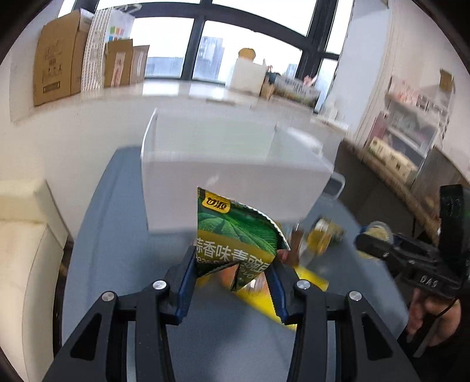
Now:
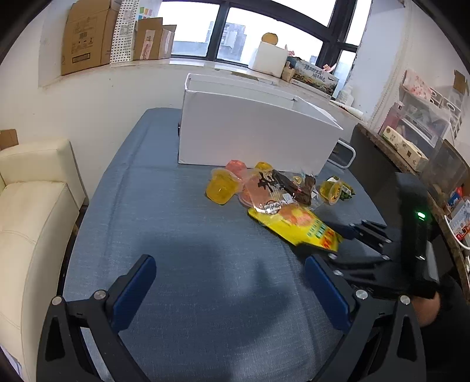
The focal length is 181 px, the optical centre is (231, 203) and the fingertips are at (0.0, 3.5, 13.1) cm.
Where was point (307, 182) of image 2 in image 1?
[293, 241]
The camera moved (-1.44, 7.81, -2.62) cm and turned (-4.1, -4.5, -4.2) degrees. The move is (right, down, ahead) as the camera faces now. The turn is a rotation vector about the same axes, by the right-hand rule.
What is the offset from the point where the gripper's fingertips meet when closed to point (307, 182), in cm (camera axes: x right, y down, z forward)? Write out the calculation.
Match in image 1: (293, 241)
Lens distortion: small
Without the rotation = (293, 241) rotated by (4.1, 4.5, 4.2) degrees = (306, 234)
Shift in y = 234 - 182 = 52 px
Pixels from centre = 234 - 203 = 31 px
Depth = (focal length * move down - pixels from centre * move ahead) / shift = (181 * 7.81 - 31 * (-2.62)) / 52 = (1413.61 - (-81.22)) / 52 = 1494.83 / 52 = 28.7 cm
Right of the camera ~ 12.8 cm
Down from the camera ~ -3.5 cm
From the fingertips = (right, down, depth) - fingertips = (12.8, -3.5, 28.7) - (0.0, 3.5, 13.1) = (12.8, -7.0, 15.6) cm
Between the fingers? no
